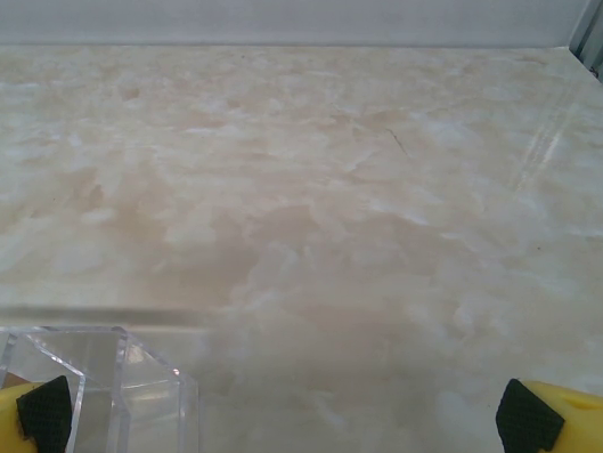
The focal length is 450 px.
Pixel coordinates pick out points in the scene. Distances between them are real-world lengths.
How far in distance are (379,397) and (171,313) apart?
0.098m

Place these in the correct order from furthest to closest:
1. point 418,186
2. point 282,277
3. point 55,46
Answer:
point 55,46
point 418,186
point 282,277

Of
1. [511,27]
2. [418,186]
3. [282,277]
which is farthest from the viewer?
[511,27]

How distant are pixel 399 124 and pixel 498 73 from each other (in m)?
0.124

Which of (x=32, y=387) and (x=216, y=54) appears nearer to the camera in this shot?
(x=32, y=387)

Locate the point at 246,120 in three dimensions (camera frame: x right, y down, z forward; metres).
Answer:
(-0.039, -0.074, 0.315)

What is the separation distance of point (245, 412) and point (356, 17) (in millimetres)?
370

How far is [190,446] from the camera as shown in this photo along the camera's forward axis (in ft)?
0.534

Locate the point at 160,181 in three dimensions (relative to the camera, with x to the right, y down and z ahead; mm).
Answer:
(-85, -27, 266)

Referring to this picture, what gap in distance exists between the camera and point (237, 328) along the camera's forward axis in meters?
0.199

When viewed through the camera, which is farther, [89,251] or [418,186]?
[418,186]

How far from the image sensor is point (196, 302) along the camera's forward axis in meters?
0.207

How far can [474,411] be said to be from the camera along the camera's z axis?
0.178m

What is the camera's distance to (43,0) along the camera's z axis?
15.58 inches

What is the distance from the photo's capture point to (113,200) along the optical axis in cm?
25.3

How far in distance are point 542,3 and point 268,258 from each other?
0.382 m

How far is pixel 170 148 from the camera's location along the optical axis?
11.36 inches

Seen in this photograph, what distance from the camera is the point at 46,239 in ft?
0.756

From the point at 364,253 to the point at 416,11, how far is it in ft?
0.963

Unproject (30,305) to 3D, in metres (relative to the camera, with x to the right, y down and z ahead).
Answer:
(-0.127, 0.037, 0.202)

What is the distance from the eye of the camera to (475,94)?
1.153 feet

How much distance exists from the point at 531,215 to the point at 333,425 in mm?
169

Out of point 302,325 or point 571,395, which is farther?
point 302,325
